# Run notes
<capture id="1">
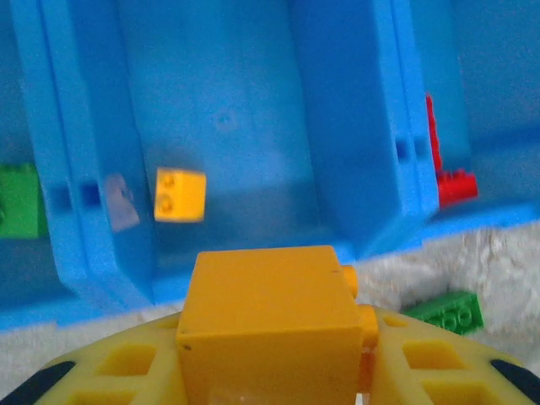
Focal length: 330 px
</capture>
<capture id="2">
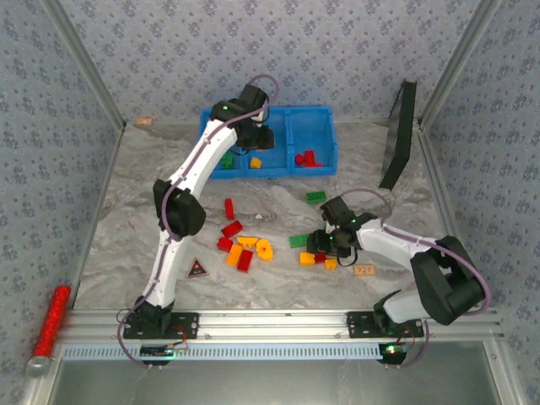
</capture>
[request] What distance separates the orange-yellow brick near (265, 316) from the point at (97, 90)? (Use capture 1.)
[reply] 13.4 centimetres
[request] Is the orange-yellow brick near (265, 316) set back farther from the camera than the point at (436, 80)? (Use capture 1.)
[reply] no
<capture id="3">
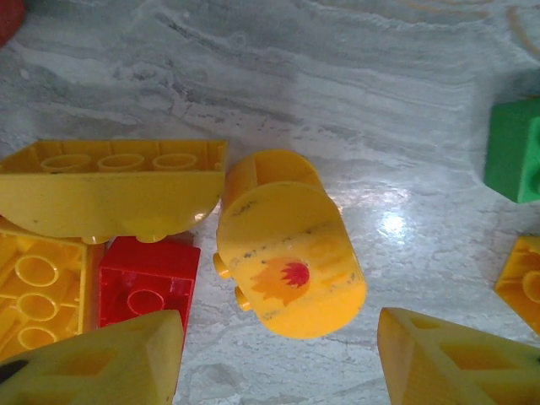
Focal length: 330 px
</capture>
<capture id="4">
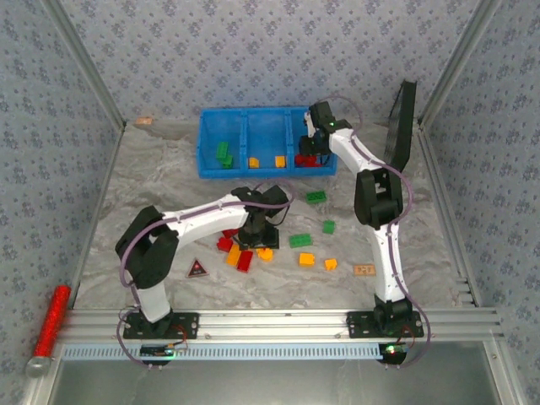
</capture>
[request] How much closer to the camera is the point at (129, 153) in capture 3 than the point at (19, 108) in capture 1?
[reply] 11.0 centimetres
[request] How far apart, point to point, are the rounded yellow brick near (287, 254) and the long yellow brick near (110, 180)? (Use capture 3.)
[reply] 5.3 centimetres
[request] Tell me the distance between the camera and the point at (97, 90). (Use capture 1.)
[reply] 14.8 centimetres
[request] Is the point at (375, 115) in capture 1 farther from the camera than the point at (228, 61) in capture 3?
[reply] yes
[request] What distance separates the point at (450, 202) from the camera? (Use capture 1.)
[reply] 26.0 centimetres
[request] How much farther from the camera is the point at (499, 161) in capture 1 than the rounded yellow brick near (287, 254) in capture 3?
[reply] 17.0 centimetres
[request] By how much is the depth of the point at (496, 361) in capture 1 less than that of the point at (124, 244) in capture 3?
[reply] 6.1 centimetres
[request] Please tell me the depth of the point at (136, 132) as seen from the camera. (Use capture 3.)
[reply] 11.2 centimetres
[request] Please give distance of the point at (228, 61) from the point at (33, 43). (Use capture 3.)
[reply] 5.8 centimetres
